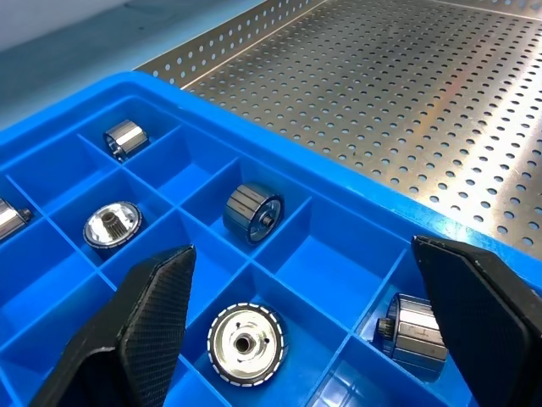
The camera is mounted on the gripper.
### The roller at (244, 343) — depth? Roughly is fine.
17 cm

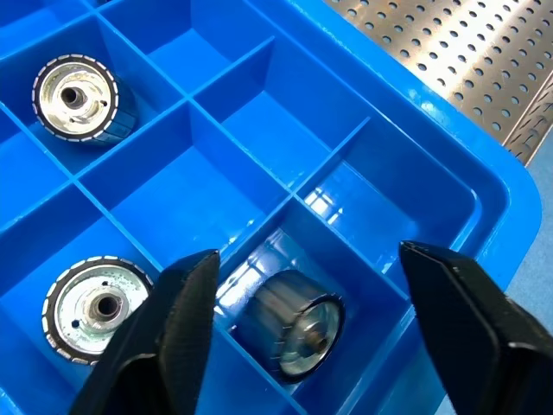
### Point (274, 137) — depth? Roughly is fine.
21 cm

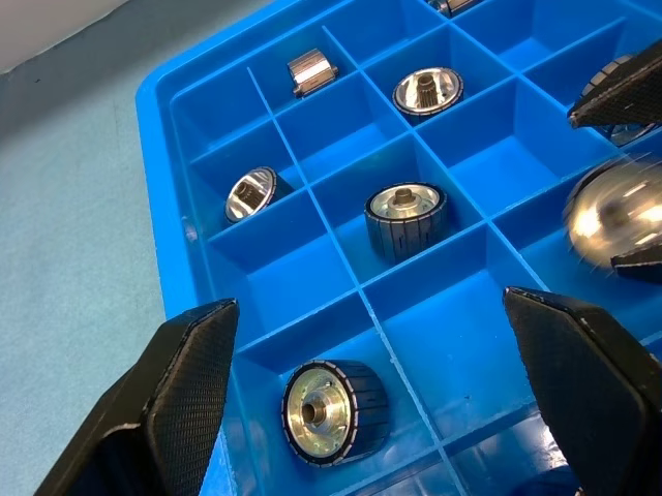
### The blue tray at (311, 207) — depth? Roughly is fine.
18 cm

